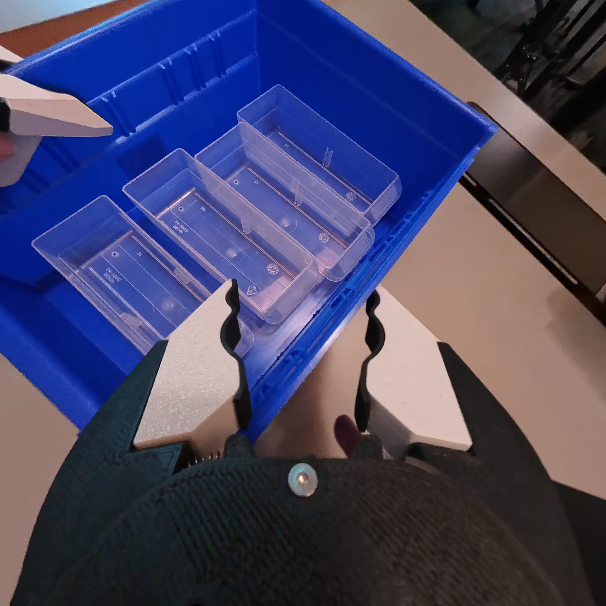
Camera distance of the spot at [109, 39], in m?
0.148 m
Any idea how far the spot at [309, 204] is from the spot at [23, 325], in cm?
21.8 cm
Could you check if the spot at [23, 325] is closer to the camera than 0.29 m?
Yes
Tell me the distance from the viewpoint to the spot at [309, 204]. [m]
0.237 m
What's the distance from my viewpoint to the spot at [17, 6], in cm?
24.2 cm
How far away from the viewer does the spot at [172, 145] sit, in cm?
21.5 cm
